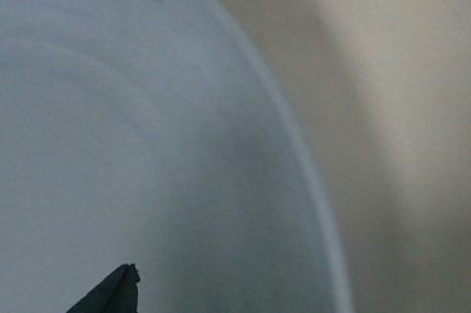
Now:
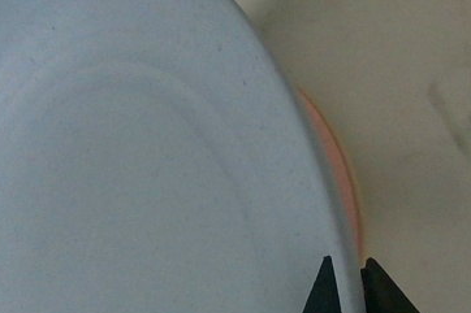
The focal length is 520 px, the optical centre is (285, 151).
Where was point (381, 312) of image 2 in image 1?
on the gripper
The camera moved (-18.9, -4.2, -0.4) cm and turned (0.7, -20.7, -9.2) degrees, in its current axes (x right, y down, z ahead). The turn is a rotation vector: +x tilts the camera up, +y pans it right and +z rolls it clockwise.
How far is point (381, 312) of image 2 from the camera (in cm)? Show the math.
Same point in image 1: it moves with the camera, so can't triangulate
Depth: about 8.1 cm
